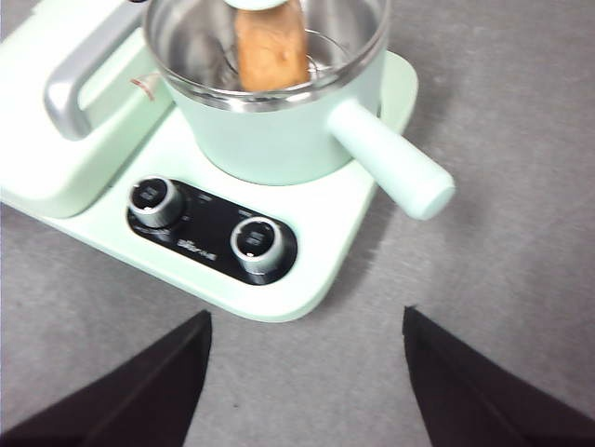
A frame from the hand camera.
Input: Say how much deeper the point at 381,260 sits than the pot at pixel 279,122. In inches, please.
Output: 3.5
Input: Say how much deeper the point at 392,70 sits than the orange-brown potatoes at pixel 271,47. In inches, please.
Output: 3.7
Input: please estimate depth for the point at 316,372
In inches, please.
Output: 11.9
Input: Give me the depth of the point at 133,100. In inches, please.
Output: 12.7
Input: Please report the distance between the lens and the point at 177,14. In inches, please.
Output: 11.4
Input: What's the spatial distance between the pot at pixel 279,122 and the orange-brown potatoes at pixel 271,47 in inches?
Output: 2.0
